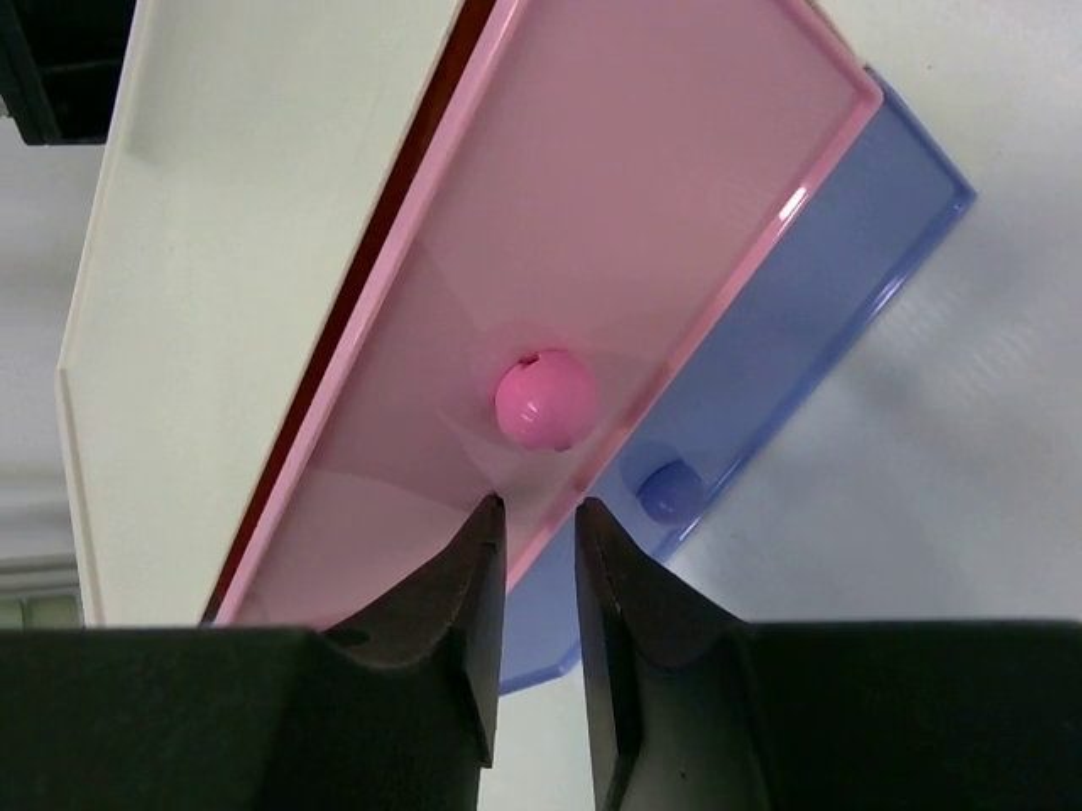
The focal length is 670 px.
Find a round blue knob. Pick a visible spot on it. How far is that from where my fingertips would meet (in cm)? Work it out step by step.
Where the fingertips would meet: at (540, 510), depth ≈ 14.9 cm
Round blue knob: at (673, 494), depth ≈ 20.1 cm
Forward = object depth - fingertip depth = 20.1 - 14.9 = 5.2 cm
Right of the fingertips ≈ 3.9 cm
Down from the fingertips ≈ 0.3 cm
Total distance = √(forward² + right² + down²) = √(5.2² + 3.9² + 0.3²) = 6.5 cm
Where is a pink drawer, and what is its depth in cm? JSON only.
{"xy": [629, 147], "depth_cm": 10.5}
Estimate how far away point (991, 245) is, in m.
0.175
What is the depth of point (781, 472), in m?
0.213
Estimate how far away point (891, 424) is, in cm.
19.1
